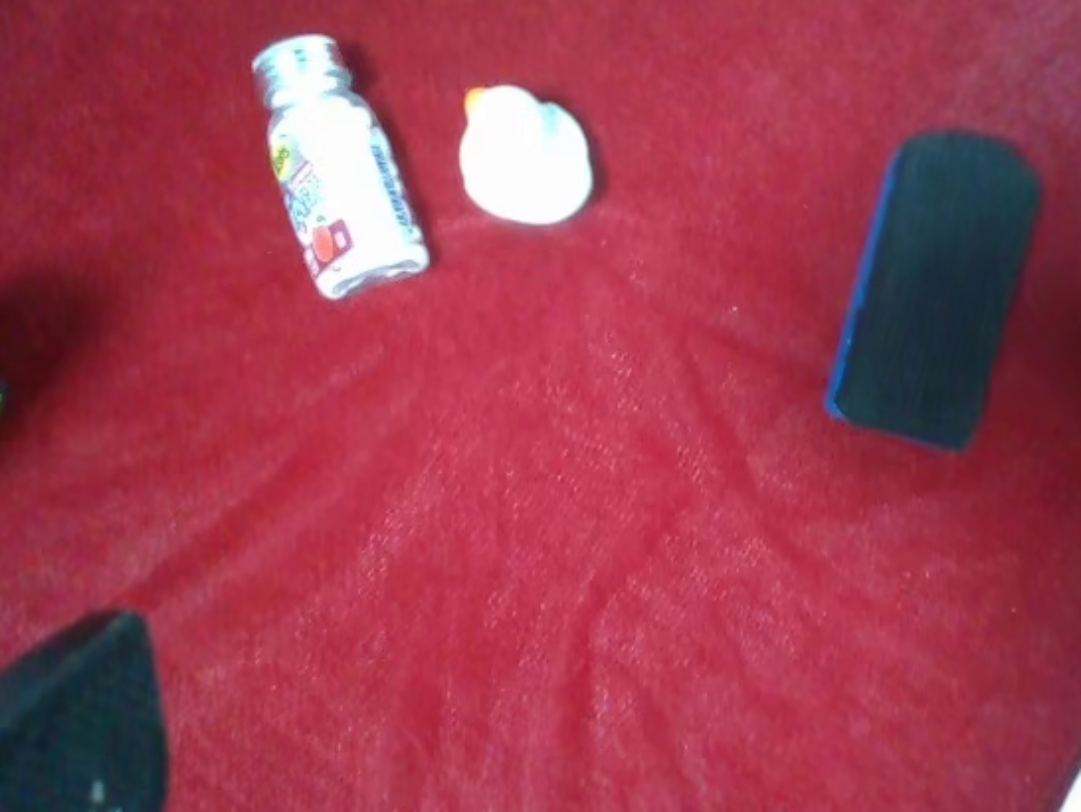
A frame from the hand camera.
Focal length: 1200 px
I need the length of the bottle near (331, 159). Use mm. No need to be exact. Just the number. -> 88
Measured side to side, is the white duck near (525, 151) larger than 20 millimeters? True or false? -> True.
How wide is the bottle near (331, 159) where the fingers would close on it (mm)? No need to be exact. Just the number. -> 39
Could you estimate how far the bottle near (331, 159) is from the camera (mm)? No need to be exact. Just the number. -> 414
